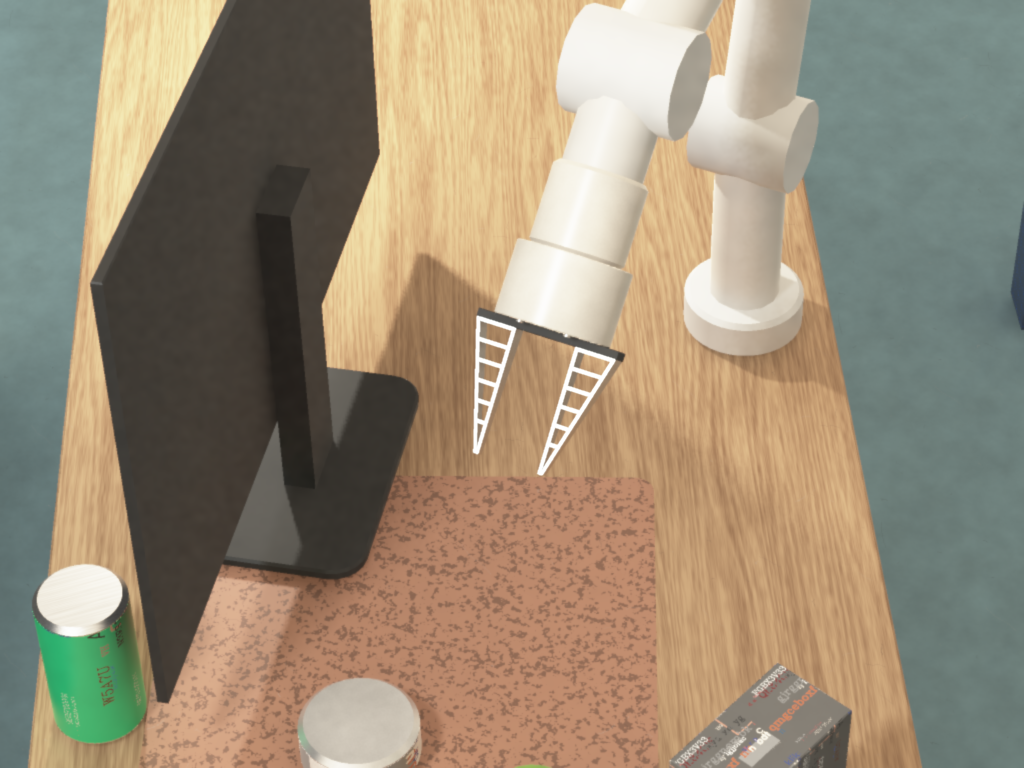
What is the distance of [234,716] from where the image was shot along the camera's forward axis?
1.931 m

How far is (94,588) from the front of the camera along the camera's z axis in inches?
73.16

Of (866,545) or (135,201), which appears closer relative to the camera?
(135,201)

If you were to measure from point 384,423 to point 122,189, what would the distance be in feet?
1.283

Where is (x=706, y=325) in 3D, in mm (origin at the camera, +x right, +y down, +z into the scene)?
(157, -47, 2188)

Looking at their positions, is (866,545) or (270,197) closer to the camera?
(270,197)

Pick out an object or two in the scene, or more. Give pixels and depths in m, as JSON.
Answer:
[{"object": "monitor", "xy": [247, 321], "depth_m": 1.922}]

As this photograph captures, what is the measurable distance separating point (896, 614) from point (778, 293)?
107.7 centimetres

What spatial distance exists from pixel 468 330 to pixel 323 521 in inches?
9.85

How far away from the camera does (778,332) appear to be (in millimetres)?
2186

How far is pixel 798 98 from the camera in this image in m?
2.080

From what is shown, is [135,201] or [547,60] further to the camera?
[547,60]

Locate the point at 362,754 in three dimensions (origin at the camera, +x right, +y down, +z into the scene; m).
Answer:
(-0.102, 0.253, 1.859)

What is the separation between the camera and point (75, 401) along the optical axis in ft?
7.129

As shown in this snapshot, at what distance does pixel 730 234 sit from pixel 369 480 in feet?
1.131

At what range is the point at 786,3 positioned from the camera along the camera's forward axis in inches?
79.43

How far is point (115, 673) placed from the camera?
6.135ft

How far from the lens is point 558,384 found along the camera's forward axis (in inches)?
85.76
